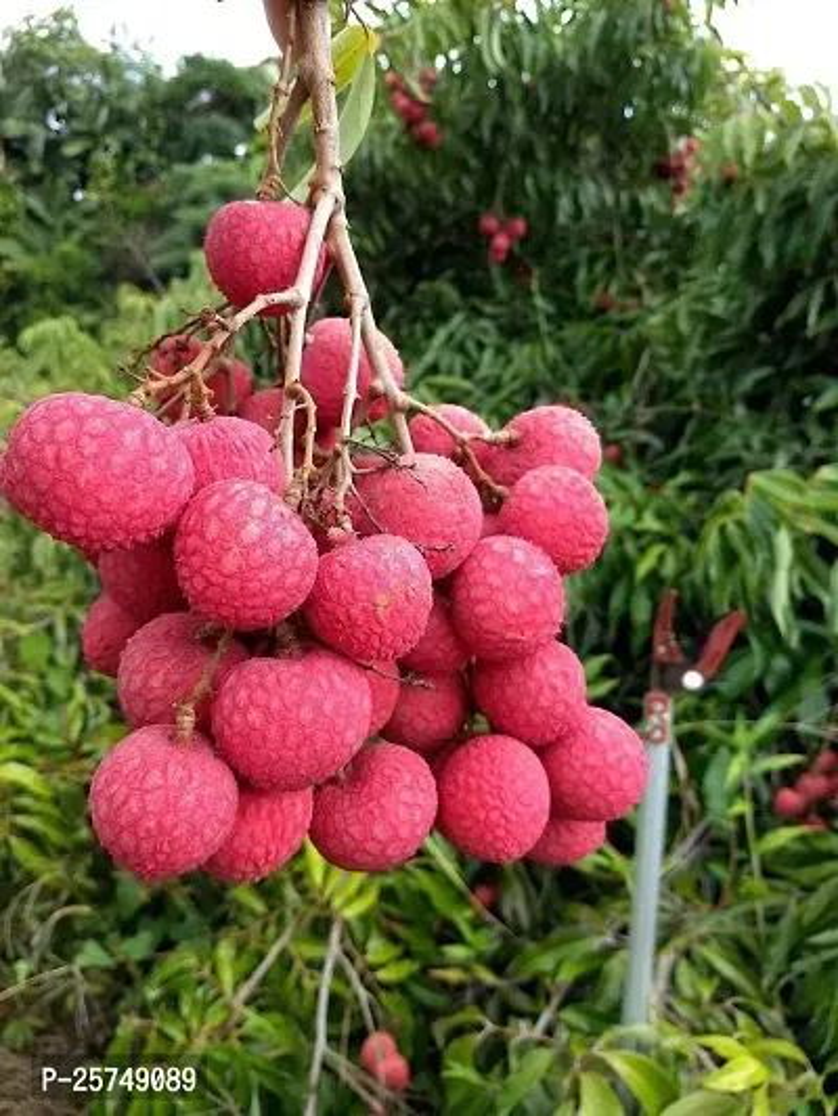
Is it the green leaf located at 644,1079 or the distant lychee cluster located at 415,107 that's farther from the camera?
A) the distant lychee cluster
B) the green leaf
A)
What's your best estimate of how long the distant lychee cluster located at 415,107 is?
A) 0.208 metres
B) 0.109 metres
B)
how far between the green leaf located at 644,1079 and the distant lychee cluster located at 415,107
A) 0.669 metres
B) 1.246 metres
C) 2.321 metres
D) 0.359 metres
B)
